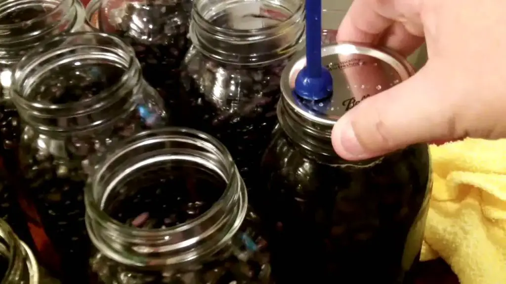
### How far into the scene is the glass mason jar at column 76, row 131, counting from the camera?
Approximately 42.4 cm.

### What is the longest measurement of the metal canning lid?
Approximately 6.4 cm.

